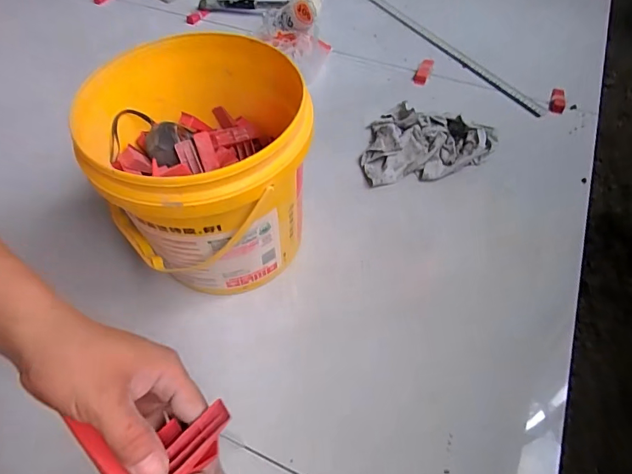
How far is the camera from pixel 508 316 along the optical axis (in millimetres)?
536

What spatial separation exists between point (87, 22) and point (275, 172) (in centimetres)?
97.6

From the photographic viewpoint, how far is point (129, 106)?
51.7 centimetres

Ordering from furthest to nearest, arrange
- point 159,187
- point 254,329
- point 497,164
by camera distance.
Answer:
point 497,164 > point 254,329 > point 159,187

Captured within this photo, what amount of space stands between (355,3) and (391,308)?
86.3 cm

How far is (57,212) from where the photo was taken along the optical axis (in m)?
0.623

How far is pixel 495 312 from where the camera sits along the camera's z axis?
0.540 metres

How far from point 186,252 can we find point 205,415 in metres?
0.237

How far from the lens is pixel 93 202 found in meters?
0.631

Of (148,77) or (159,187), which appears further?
(148,77)

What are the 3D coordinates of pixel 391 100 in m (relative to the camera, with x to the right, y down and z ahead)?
(0.145, -0.262, 0.805)

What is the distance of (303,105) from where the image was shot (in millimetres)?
433

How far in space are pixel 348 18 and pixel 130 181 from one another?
851 millimetres

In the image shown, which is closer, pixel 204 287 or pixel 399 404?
pixel 399 404

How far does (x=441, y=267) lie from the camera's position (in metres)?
0.576

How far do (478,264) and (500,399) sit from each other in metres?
0.178

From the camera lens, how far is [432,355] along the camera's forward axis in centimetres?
52.0

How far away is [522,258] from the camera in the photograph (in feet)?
1.923

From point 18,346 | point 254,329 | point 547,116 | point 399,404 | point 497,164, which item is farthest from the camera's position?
point 547,116

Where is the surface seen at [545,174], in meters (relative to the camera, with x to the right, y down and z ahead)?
(0.372, -0.101, 0.683)

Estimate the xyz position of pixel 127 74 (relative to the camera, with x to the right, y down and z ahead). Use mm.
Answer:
(-221, -190, 493)

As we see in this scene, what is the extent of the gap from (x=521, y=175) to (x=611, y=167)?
0.167 metres

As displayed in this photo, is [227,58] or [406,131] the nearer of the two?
[227,58]
